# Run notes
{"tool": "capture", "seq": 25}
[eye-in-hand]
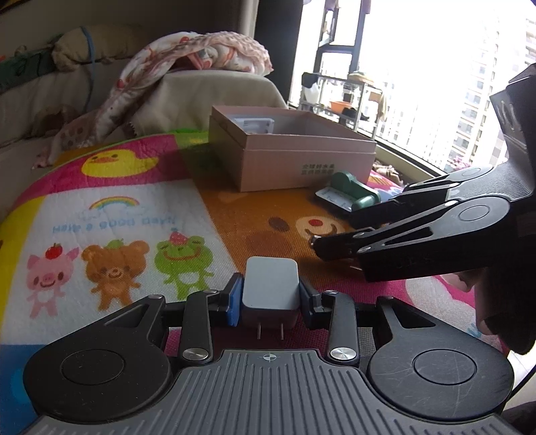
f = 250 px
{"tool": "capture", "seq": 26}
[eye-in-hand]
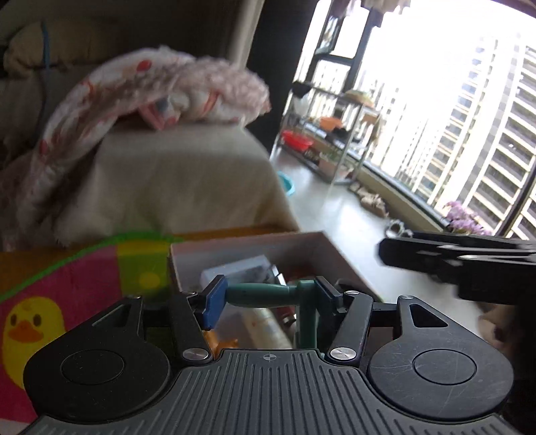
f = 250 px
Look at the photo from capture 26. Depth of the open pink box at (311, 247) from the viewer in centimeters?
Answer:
32.7 cm, roughly.
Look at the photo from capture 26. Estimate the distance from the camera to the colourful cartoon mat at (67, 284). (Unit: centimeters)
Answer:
21.3 cm from the camera.
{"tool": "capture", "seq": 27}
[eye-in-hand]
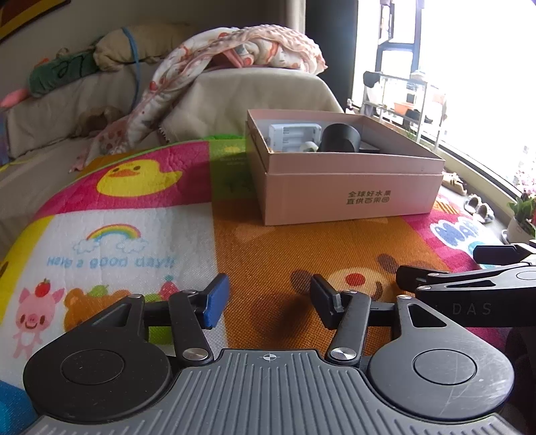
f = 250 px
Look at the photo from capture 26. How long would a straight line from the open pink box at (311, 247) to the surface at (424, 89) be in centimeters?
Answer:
I get 231.6 cm.
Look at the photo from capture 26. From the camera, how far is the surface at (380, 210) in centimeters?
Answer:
185.4 cm, roughly.
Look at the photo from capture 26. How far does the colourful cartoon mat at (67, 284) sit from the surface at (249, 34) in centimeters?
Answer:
Close to 66.6 cm.
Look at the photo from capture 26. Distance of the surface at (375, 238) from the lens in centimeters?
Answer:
Estimated at 159.9 cm.
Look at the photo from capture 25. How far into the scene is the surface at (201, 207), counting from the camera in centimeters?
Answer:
I'd say 24.6 cm.
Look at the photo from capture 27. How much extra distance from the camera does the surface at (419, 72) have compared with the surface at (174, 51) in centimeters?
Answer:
It's 108.0 cm deeper.
